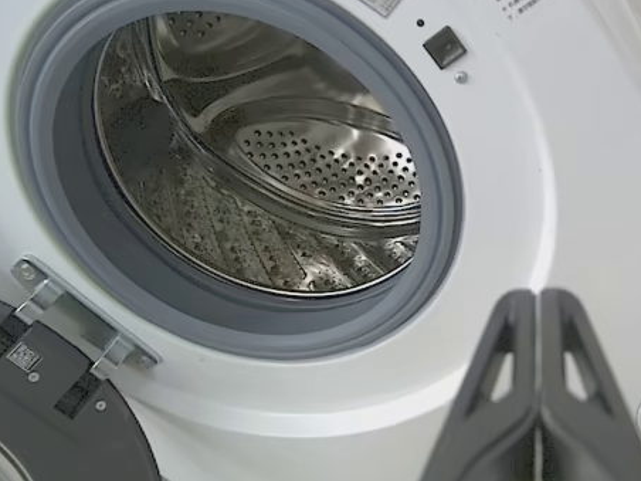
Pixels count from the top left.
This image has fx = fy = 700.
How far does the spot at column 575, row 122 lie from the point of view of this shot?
The spot at column 575, row 122 sits about 17.8 inches away.
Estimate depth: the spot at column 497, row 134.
Its depth is about 19.4 inches.
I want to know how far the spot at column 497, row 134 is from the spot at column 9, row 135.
About 14.6 inches, straight-line.
